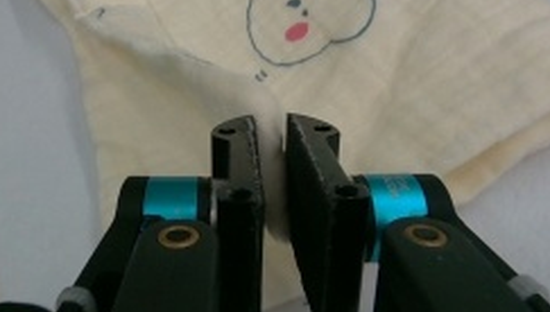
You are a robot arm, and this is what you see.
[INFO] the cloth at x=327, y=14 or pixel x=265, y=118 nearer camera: pixel x=265, y=118
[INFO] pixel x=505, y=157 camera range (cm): 13.8
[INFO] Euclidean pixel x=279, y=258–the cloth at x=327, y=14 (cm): 9.3
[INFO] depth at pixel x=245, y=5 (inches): 7.3
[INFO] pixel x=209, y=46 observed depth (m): 0.181
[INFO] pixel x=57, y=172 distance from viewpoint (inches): 6.6
